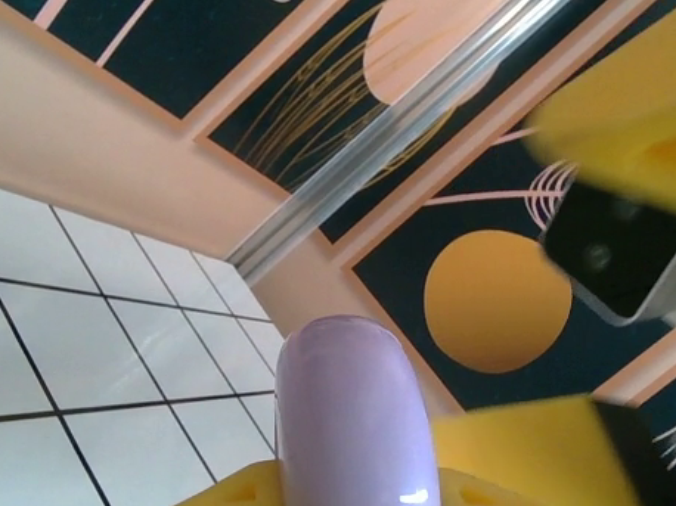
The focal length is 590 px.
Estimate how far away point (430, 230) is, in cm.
75.8
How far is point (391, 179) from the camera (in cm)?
78.4
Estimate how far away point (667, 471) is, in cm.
13.9
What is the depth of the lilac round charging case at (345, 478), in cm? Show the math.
Real size ≈ 2.0 cm
Edges: (282, 485), (437, 469)
Size in pixels = √((437 − 282)² + (485 − 469)²) = 156 px
Distance = focal length × real size ÷ size in pixels = 590 × 2.0 ÷ 156 = 7.6 cm
